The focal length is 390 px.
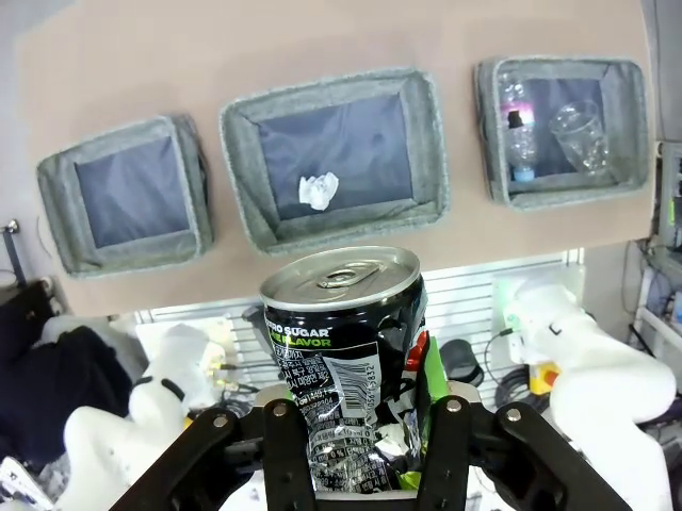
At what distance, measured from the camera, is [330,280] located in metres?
0.120

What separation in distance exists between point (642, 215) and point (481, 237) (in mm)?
361

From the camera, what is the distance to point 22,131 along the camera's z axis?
52.5cm

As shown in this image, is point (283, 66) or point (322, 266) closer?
point (322, 266)

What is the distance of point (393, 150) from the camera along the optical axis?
0.556 m

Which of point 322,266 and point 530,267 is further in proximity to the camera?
point 530,267

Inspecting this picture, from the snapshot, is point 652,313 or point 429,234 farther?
point 652,313

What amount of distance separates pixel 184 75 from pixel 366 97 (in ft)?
0.925

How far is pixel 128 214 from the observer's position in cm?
58.7

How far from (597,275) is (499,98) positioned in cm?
153.2

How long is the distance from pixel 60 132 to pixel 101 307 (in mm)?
349

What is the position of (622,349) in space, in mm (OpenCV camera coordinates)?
(465, 145, 517)

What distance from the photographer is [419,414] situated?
0.381ft

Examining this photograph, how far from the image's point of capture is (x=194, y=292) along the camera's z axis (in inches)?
25.47

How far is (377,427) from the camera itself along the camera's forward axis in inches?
4.35

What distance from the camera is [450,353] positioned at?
32.82 inches

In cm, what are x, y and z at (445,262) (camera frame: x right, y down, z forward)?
(16.9, -0.1, 62.9)

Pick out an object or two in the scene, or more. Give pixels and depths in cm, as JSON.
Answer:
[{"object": "black-and-silver can", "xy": [343, 309], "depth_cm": 10.2}, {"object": "empty basket", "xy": [118, 144], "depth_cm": 53.3}, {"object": "table", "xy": [321, 44], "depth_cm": 50.2}]
